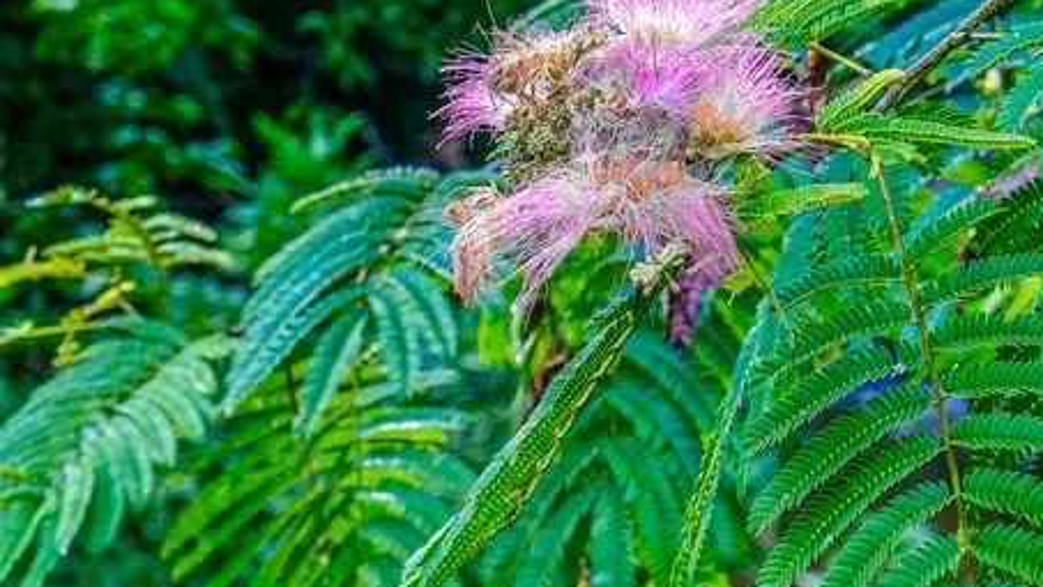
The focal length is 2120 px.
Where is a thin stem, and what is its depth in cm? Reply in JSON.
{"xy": [933, 392], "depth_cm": 69.9}
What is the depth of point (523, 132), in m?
0.71
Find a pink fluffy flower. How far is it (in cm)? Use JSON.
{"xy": [618, 127], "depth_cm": 69.2}
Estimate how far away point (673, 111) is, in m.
0.70
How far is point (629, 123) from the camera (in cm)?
69.4
